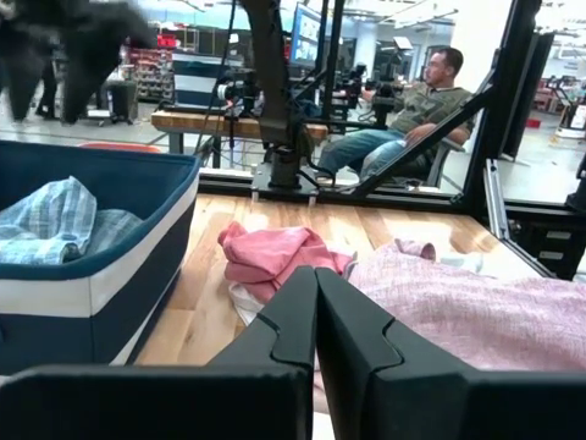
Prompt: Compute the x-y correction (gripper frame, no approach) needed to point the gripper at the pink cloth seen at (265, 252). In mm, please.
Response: Move the gripper 24 mm to the left and 122 mm down.

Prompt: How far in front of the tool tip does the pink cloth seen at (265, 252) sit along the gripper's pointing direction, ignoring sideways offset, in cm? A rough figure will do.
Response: About 30 cm along the axis.

